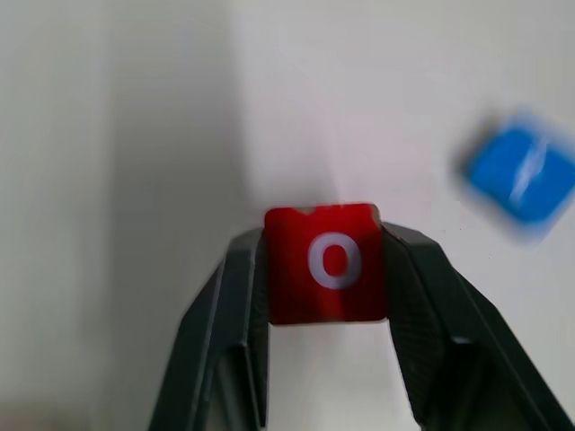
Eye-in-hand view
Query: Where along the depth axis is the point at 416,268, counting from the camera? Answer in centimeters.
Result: The point at 416,268 is at a depth of 7 cm.
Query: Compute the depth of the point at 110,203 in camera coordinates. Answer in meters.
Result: Measured from the camera, the point at 110,203 is 0.15 m away.
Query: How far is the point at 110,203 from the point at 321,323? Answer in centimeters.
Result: The actual distance between the point at 110,203 and the point at 321,323 is close to 11 cm.
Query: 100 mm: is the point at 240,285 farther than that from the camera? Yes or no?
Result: no
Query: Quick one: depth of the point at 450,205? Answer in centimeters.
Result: Along the camera's viewing axis, the point at 450,205 is 15 cm out.
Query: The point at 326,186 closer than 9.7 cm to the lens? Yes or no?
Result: no
